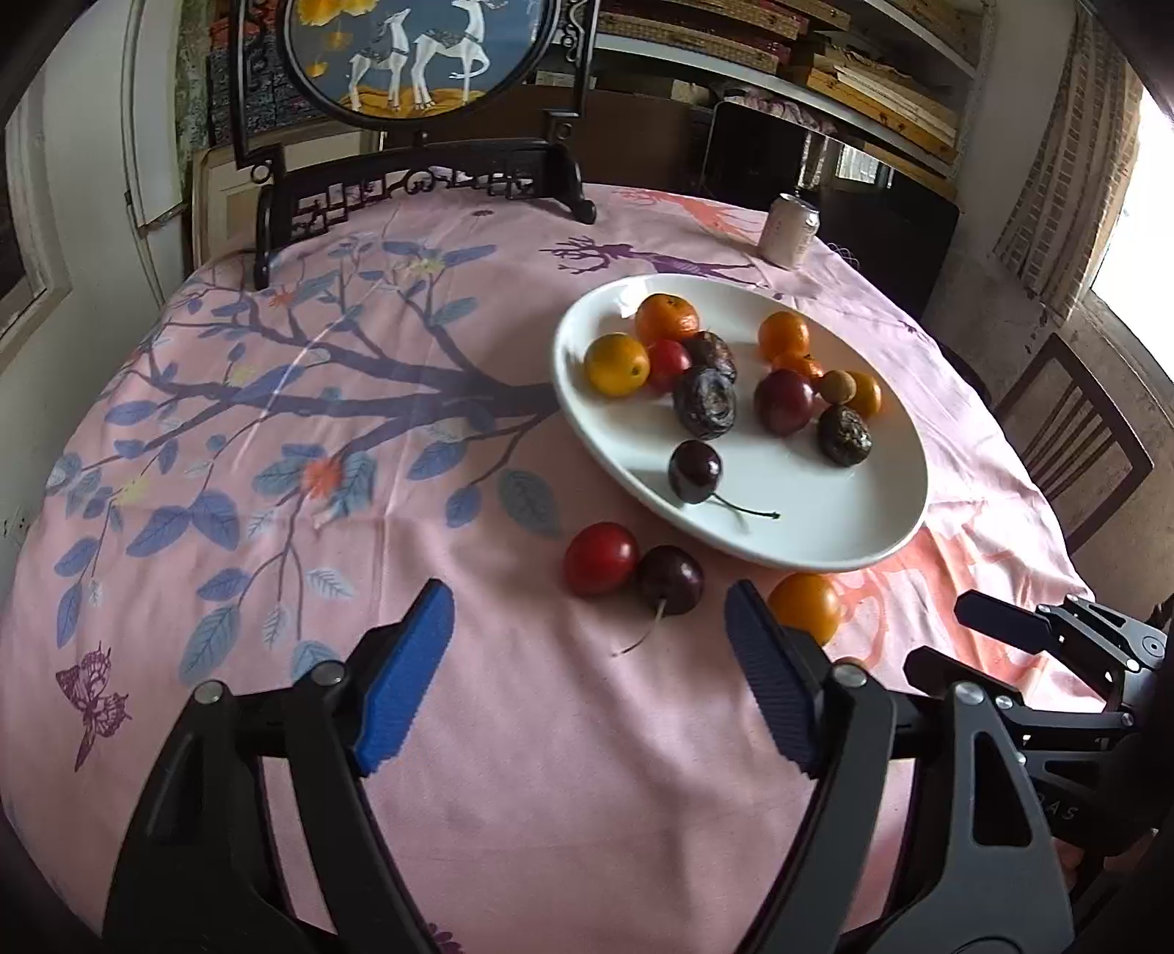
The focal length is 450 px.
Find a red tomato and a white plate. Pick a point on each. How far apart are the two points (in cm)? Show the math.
Red tomato: at (601, 558), depth ~ 17.8 cm
White plate: at (845, 518), depth ~ 22.9 cm
Difference in the image plane ~ 14.4 cm
Depth difference = 22.9 - 17.8 = 5.1 cm
Distance = sqrt(difference in the image plane**2 + depth difference**2) = sqrt(14.4**2 + 5.1**2) = 15.3 cm
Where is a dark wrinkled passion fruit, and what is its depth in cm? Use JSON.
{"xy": [703, 395], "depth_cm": 23.9}
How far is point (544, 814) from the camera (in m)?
0.126
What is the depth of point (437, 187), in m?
0.427
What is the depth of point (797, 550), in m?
0.208
